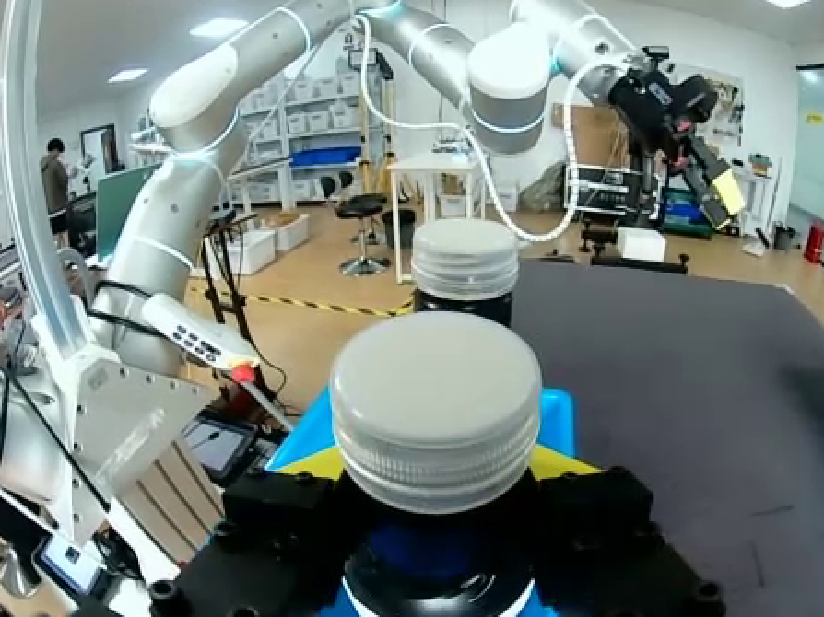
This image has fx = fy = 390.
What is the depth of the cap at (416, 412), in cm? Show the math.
Physical span ≈ 4.1 cm
Opposite edges: (334, 412), (539, 412)
Apparent span = 539 - 334 = 205 px
Distance = focal length × physical span / apparent span = 390 × 4.1 / 205 = 7.8 cm
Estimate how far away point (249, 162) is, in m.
2.873
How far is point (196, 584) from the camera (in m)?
0.045
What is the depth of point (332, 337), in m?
1.862
